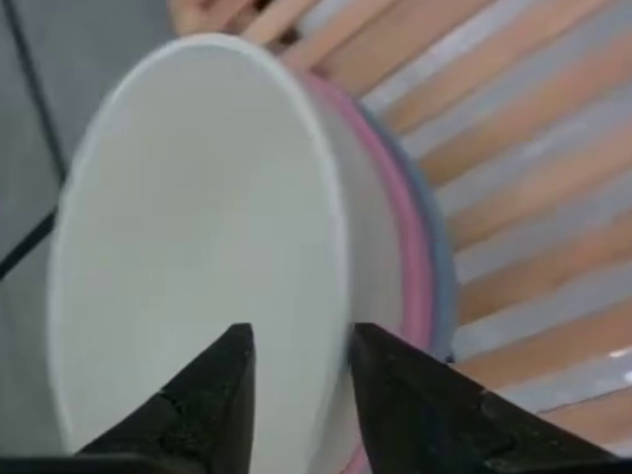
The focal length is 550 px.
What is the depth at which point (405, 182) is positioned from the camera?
0.150 m

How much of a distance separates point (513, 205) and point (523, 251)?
1.7 centimetres

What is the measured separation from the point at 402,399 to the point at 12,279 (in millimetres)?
2415

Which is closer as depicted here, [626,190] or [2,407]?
[626,190]

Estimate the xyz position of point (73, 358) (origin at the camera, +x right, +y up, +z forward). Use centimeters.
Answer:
(-8.7, -4.4, 18.4)

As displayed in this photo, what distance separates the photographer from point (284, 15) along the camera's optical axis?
26.7 centimetres

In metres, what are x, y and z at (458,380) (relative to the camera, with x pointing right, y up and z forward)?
(0.020, -0.021, 0.081)

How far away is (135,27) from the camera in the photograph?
182.9cm

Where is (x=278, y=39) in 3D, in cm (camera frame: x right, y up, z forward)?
(-2.0, 9.8, 27.3)

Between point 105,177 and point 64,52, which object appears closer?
point 105,177

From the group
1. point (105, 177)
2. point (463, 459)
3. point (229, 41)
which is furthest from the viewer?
point (105, 177)

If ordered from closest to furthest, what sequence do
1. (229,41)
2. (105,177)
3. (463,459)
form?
(463,459) < (229,41) < (105,177)

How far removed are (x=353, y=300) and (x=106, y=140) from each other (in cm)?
10.9

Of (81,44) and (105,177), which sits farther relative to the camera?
(81,44)

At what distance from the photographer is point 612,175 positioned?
195 millimetres

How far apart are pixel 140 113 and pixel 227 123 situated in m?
0.029

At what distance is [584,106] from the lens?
201 mm

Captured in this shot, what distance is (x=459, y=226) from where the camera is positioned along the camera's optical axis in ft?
0.720

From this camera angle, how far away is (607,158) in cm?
19.8

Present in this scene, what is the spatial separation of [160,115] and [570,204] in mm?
147

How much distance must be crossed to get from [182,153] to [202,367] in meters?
0.115

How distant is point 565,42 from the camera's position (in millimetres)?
212

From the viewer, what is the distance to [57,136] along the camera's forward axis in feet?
6.617
